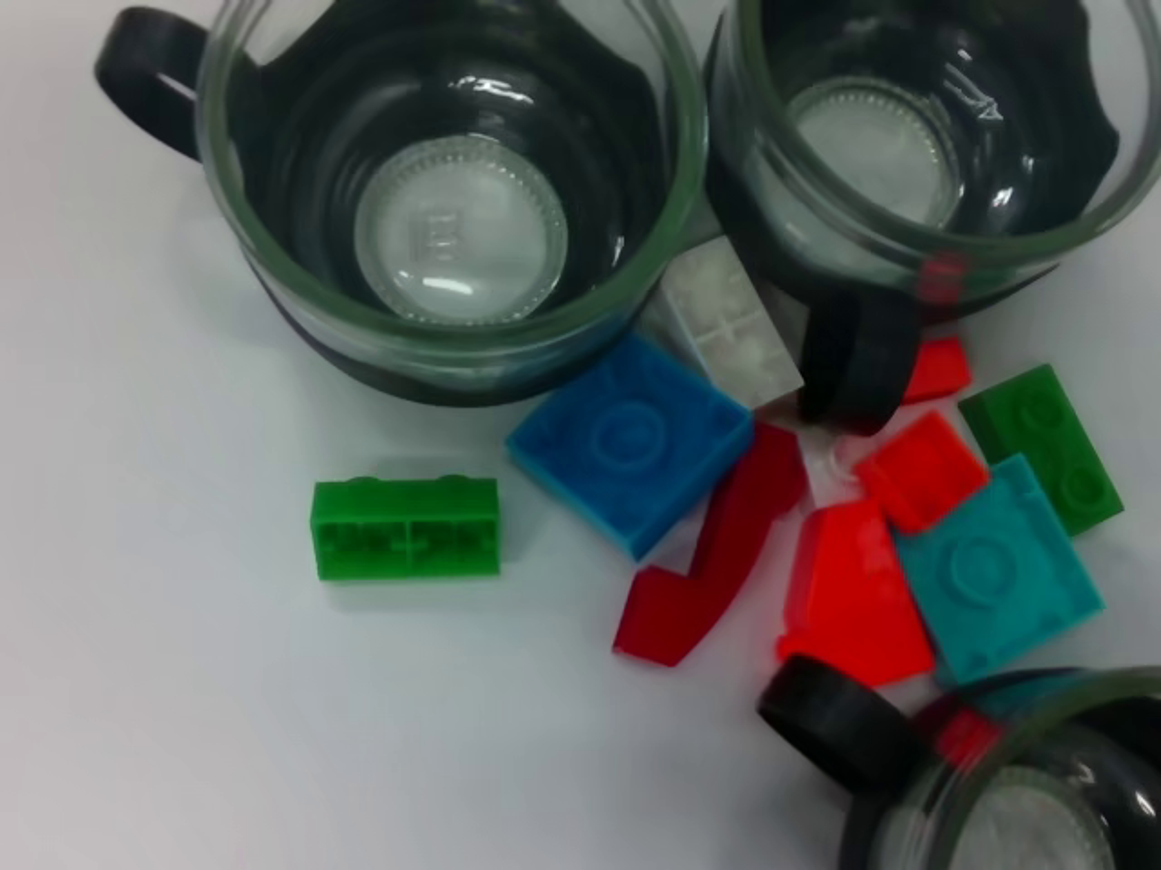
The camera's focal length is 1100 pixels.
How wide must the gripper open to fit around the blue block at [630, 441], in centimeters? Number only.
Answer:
3.2
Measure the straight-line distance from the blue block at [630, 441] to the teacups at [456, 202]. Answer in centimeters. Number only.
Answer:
6.0
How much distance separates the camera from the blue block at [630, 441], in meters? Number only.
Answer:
0.197
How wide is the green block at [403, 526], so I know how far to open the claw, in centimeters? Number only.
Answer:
1.7
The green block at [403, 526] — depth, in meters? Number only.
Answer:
0.190
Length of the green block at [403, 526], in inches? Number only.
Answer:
1.2
